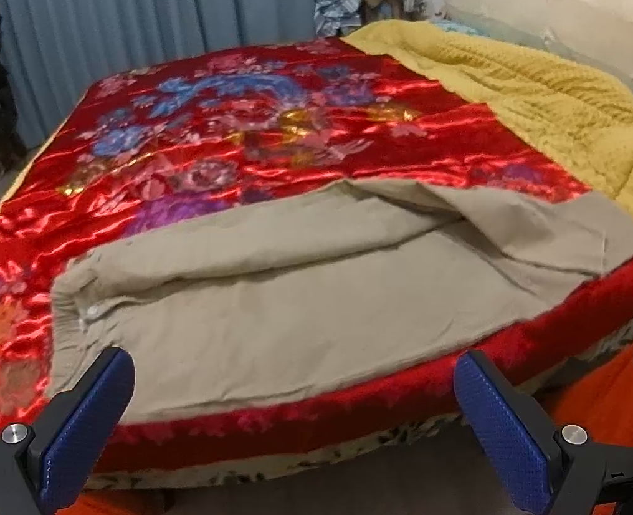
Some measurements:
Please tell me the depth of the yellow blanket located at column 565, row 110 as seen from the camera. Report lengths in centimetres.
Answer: 78.3 centimetres.
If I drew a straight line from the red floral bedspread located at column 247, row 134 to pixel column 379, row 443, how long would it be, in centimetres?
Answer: 63.1 centimetres.
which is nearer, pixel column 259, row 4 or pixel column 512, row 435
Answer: Pixel column 512, row 435.
